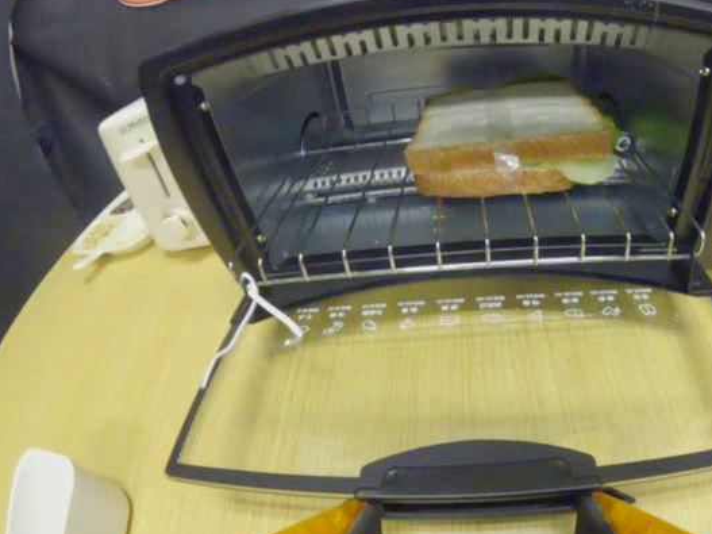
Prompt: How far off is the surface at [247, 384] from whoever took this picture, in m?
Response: It's 0.235 m away.

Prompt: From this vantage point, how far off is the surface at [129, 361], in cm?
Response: That's 28.4 cm.

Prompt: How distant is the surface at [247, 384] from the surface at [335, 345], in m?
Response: I get 0.056 m.

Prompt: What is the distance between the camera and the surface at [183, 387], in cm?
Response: It's roughly 25.0 cm from the lens.

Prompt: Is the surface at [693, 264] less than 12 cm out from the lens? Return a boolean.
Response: false

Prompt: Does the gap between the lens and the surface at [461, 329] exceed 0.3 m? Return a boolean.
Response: false

